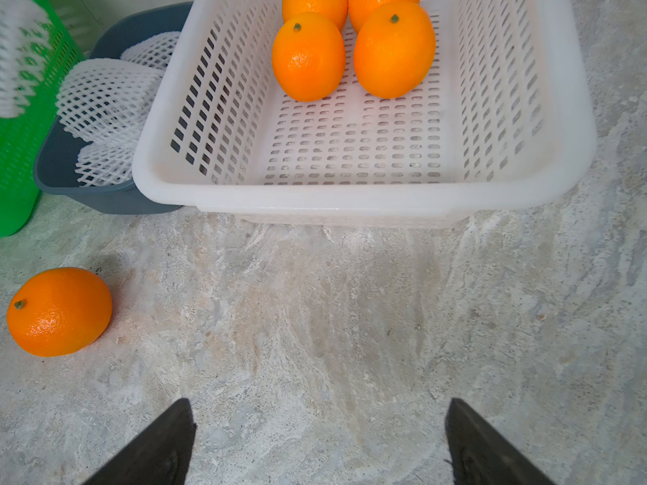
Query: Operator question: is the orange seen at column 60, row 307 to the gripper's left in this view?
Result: yes
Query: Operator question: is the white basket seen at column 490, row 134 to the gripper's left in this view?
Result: no
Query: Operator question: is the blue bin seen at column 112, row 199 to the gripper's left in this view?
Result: yes
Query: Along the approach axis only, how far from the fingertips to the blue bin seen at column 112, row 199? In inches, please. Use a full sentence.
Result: Measured along the approach axis, the fingertips are short of the blue bin seen at column 112, row 199 by 8.1 inches.
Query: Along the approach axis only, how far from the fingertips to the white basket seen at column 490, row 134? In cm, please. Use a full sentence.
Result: In the pointing direction, the distance still to close between the jaws and the white basket seen at column 490, row 134 is 15.6 centimetres.
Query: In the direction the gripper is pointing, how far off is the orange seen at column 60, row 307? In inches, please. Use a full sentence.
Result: The remaining forward travel before the fingers are even with the orange seen at column 60, row 307 is 5.1 inches.
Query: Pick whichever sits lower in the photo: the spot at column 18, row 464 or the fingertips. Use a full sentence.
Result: The spot at column 18, row 464 is lower in the photo.
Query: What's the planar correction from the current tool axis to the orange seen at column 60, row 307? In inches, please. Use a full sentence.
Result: Move the gripper 8.7 inches to the left and 2.2 inches down.
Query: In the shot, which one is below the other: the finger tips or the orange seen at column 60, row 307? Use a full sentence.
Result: In the shot, the finger tips are below the orange seen at column 60, row 307.
